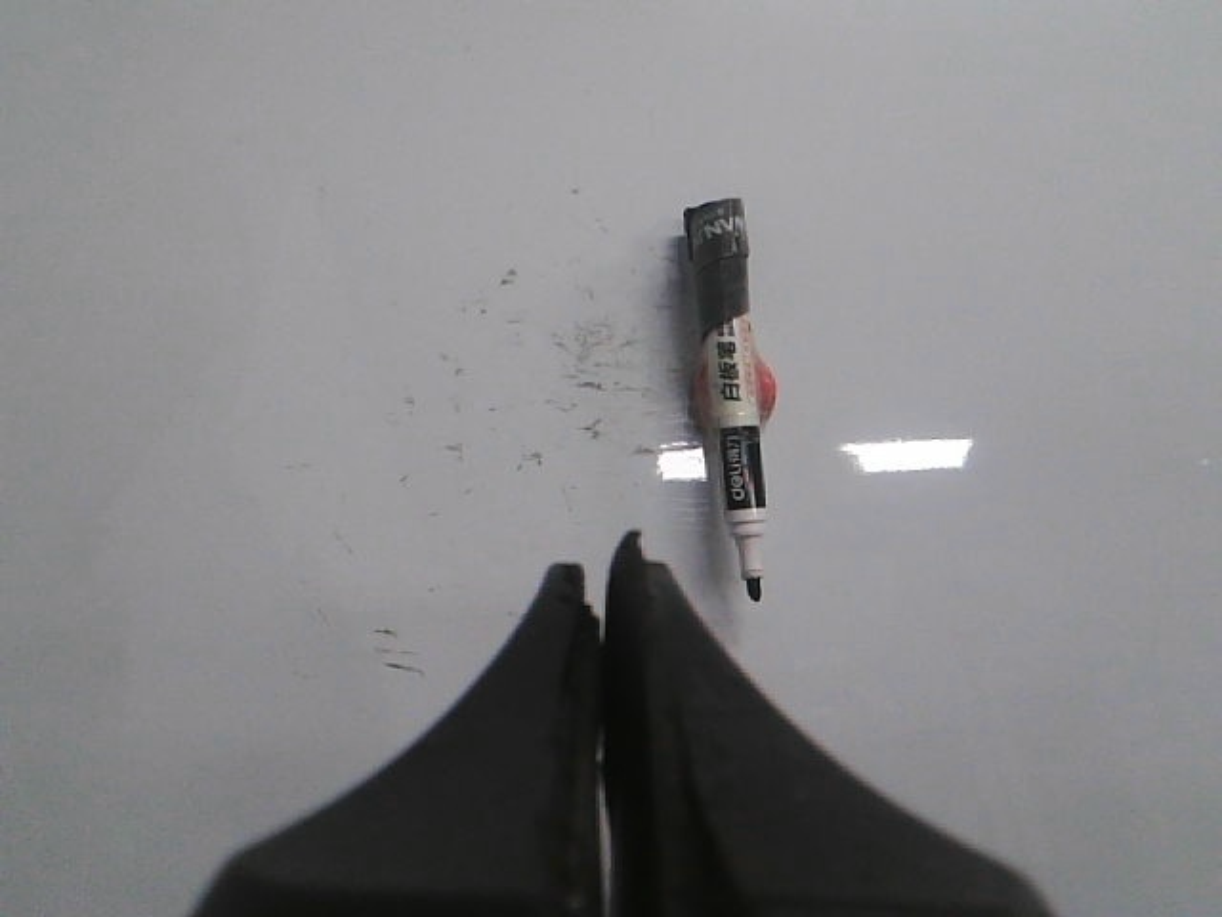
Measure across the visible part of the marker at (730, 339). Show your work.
Physical size ≈ 13.1 cm
Endpoints: (723, 199), (744, 581)
Size in the image = sqrt((744 - 723)^2 + (581 - 199)^2) = 383 px
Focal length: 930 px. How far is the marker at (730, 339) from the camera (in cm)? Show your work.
Distance from the camera = focal length * physical size / size in the image = 930 * 13.1 / 383 = 31.8 cm
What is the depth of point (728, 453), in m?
0.32
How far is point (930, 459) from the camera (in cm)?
34.3
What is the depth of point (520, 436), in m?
0.34
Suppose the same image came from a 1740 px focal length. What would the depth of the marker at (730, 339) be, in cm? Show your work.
Distance from the camera = focal length * physical size / size in the image = 1740 * 13.1 / 383 = 59.5 cm
